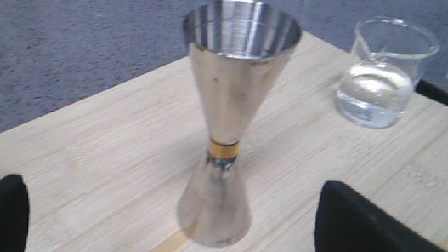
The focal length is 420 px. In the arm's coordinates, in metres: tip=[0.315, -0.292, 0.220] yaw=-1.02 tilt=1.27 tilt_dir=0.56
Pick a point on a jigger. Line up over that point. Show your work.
Jigger: pixel (241, 41)
Going straight down, the gripper lands: below the image
Gap right in the image ≈ 0.030 m
Gap up in the image ≈ 0.089 m
Image right, in the arm's axes = (cos(yaw), sin(yaw)) = (cos(-1.02), sin(-1.02)) = (0.523, -0.852)
Image up, in the arm's axes = (-sin(yaw), cos(yaw)) = (0.852, 0.523)
Move = gap right × image right + gap up × image up = 0.030 × (0.523, -0.852) + 0.089 × (0.852, 0.523) = (0.092, 0.021) m
Target = tip + move = (0.315, -0.292) + (0.092, 0.021) = (0.407, -0.271) m
Distance to move = √(0.092² + 0.021²) = 0.094 m
Lined up before the move (within 0.02 m)? 0.094 ≥ 0.02, so no
